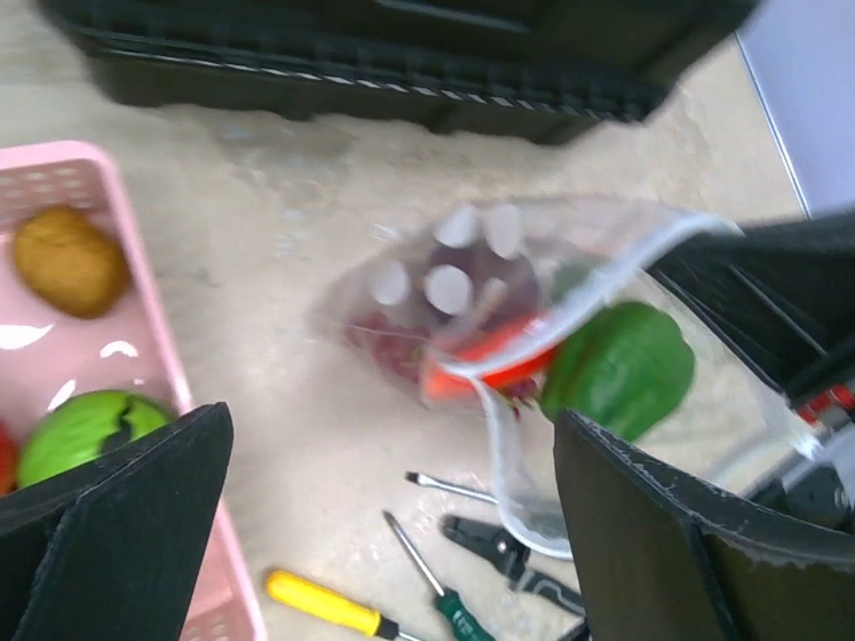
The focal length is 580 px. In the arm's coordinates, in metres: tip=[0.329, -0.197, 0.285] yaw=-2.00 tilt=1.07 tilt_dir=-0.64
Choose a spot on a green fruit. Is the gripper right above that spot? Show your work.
Green fruit: at (102, 419)
Going straight down, the gripper lands at: (264, 428)
Offset right in the image ≈ -0.091 m
Offset up in the image ≈ 0.002 m
Image right, in the arm's axes = (cos(yaw), sin(yaw)) = (cos(-2.00), sin(-2.00)) = (-0.416, -0.909)
Image up, in the arm's axes = (-sin(yaw), cos(yaw)) = (0.909, -0.416)
Move = offset right · image right + offset up · image up = -0.091 · (-0.416, -0.909) + 0.002 · (0.909, -0.416) = (0.040, 0.082) m
New position = tip + move = (0.329, -0.197) + (0.040, 0.082) = (0.369, -0.115) m
Distance to move = √(0.040² + 0.082²) = 0.091 m
Lined up (within 0.02 m)? 0.091 ≥ 0.02, so no
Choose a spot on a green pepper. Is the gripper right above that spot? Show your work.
Green pepper: at (621, 367)
Going straight down, the gripper lands at: (264, 428)
Offset right in the image ≈ 0.183 m
Offset up in the image ≈ 0.035 m
Image right, in the arm's axes = (cos(yaw), sin(yaw)) = (cos(-2.00), sin(-2.00)) = (-0.416, -0.909)
Image up, in the arm's axes = (-sin(yaw), cos(yaw)) = (0.909, -0.416)
Move = offset right · image right + offset up · image up = 0.183 · (-0.416, -0.909) + 0.035 · (0.909, -0.416) = (-0.044, -0.181) m
New position = tip + move = (0.329, -0.197) + (-0.044, -0.181) = (0.285, -0.378) m
Distance to move = √((-0.044)² + (-0.181)²) = 0.186 m
Lined up (within 0.02 m)? 0.186 ≥ 0.02, so no
